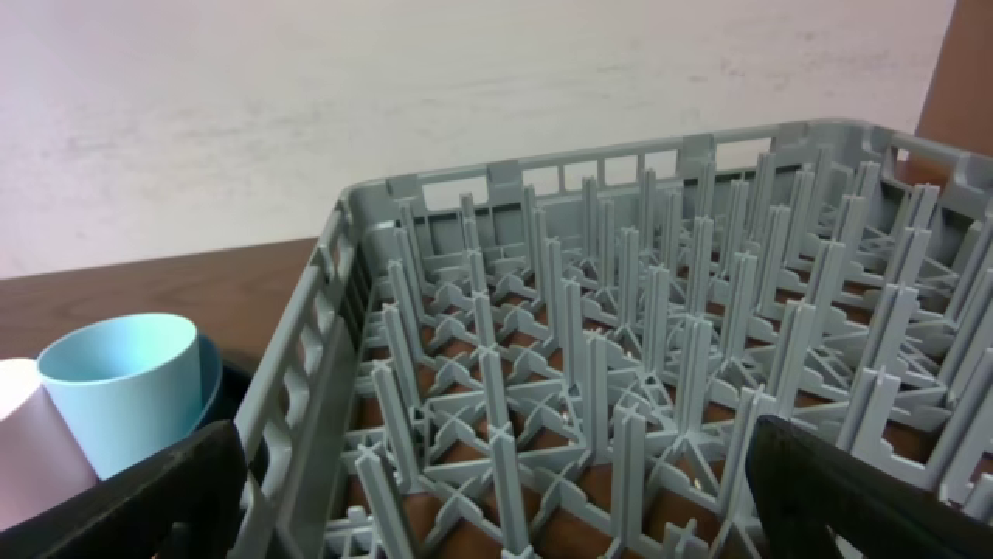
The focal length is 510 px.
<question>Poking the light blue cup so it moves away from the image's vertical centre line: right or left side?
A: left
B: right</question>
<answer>B</answer>
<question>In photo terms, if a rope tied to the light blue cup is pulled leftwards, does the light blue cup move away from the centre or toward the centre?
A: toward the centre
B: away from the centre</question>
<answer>B</answer>
